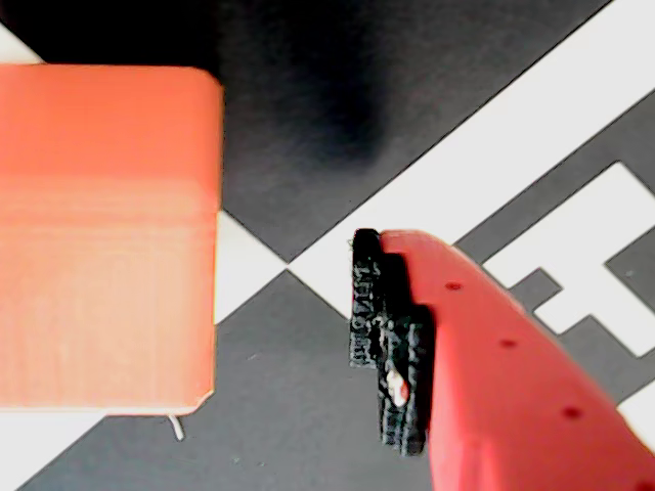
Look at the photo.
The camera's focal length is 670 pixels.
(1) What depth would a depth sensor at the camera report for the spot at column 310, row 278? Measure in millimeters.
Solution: 72
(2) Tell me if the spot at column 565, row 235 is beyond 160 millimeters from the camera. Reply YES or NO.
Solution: NO
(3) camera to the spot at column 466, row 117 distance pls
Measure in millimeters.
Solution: 65
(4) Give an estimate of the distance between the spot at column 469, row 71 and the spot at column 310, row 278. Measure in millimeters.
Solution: 27
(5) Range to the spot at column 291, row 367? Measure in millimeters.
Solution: 78
